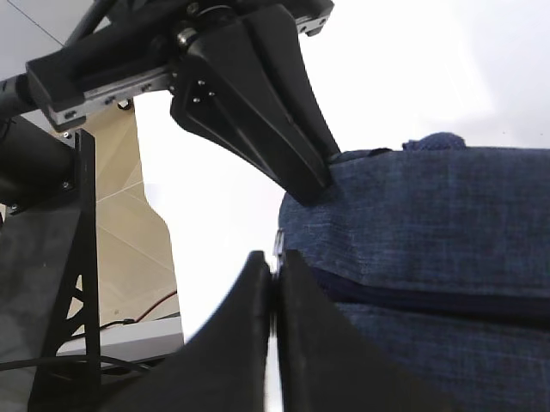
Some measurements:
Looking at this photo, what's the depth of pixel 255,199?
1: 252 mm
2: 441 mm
2
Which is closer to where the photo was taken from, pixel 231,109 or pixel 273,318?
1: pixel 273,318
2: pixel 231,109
1
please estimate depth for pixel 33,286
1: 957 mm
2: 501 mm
2
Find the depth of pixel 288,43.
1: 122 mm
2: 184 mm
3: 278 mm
2
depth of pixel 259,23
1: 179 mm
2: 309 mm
1
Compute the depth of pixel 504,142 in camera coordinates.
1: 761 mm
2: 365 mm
2
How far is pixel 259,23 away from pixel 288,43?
15 mm
